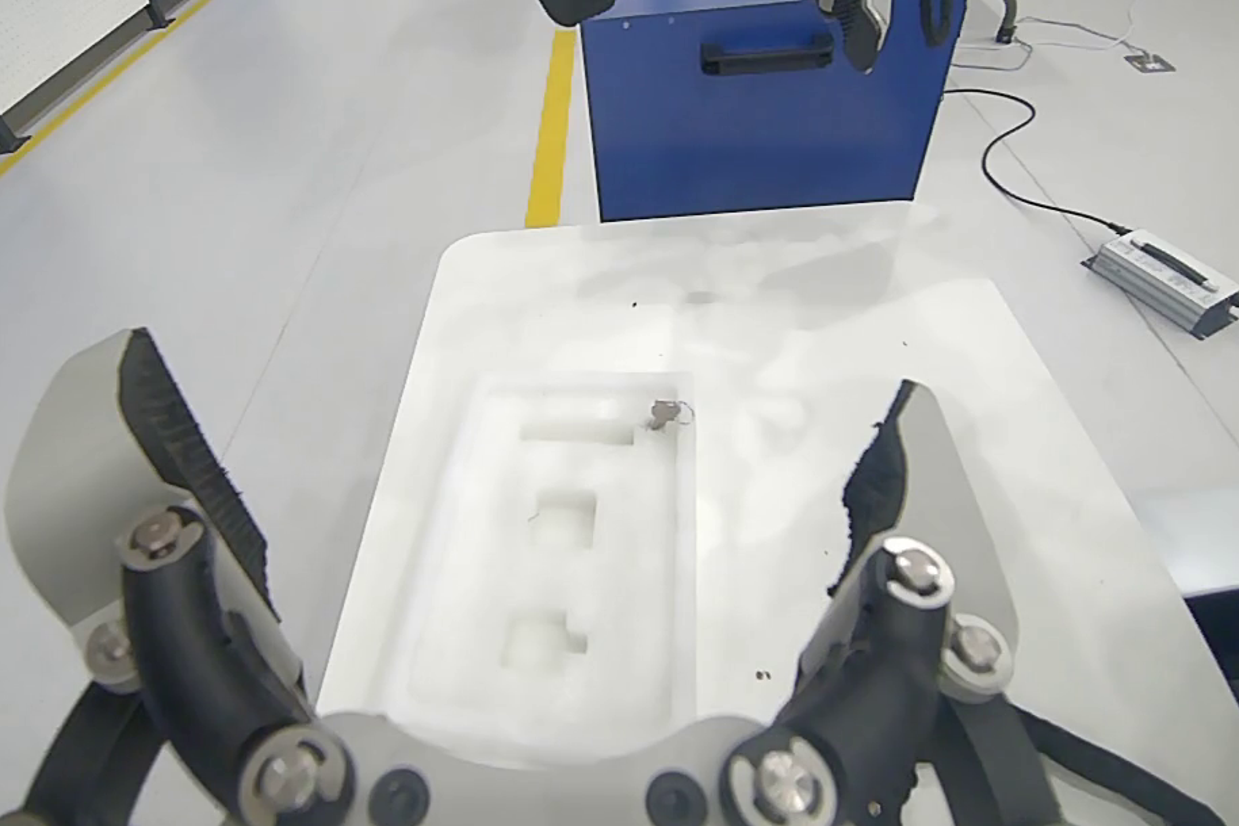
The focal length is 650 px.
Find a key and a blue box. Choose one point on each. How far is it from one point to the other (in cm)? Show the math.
Key: pixel (661, 420), depth ≈ 54.7 cm
Blue box: pixel (758, 121), depth ≈ 76.4 cm
Offset across the image ≈ 36.5 cm
Depth offset = 76.4 − 54.7 = 21.7 cm
Distance = √(offset across the image² + depth offset²) = √(36.5² + 21.7²) = 42.5 cm
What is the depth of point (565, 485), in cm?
51.9
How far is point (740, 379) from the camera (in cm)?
60.7
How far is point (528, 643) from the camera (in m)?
0.43
